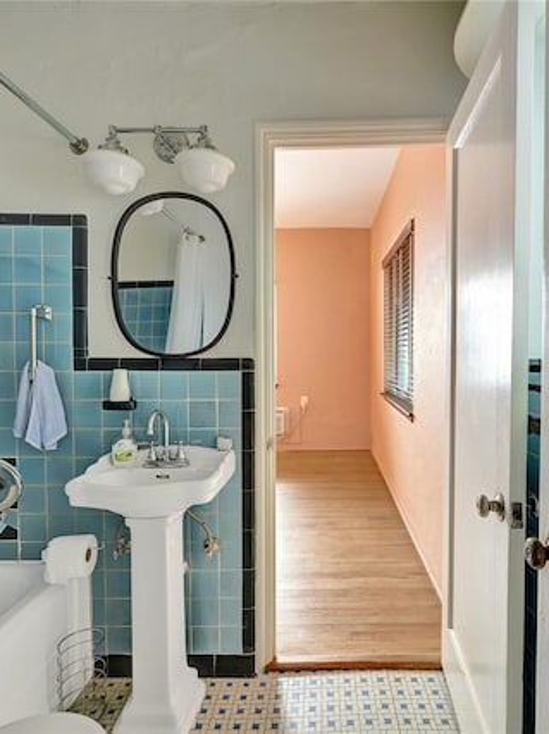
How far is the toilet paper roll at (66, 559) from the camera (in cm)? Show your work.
Endpoints: (41, 559), (97, 559)
Actual size ≈ 20.3 cm
Apparent size = 97 - 41 = 56 px
Focal length ≈ 500 px
Distance = focal length × actual size / apparent size = 500 × 20.3 / 56 = 181.2 cm
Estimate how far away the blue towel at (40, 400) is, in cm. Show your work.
Endpoints: (48, 365), (38, 449)
Actual size ≈ 32.0 cm
Apparent size = √((48 - 38)² + (449 - 365)²) = 85 px
Distance = focal length × actual size / apparent size = 500 × 32.0 / 85 = 188.2 cm
